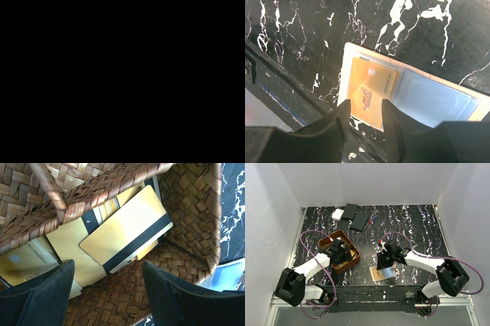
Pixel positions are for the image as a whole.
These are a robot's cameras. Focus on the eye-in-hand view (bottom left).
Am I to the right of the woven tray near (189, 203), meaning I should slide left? No.
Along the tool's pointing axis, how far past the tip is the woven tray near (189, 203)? 25 mm.
